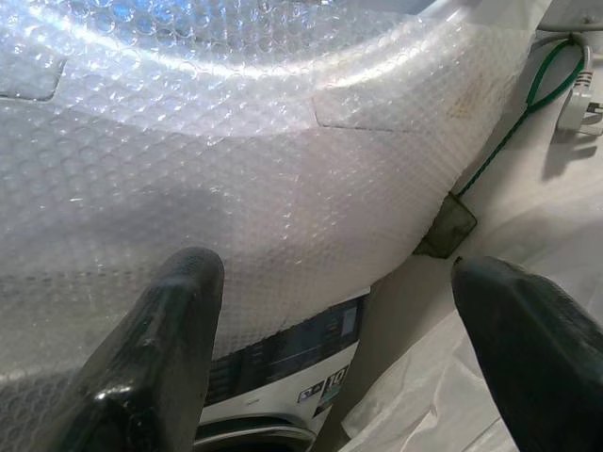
**Question:** Quick one: how much further out is the surface at [422, 217] than the surface at [24, 74]? Tell me briefly.
**Answer:** 24.2 cm more distance.

**Question:** Would the surface at [507, 195] be more than 80 cm from the camera in this shot?
**Answer:** No

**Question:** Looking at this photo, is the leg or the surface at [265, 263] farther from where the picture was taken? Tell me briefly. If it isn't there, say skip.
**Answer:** skip

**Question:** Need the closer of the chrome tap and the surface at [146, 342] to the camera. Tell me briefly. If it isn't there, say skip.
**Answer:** skip

**Question:** Where in the image do you see a white plug, and how far from the camera (in cm)? If it isn't there, say skip.
**Answer:** [578, 104], 36.3 cm

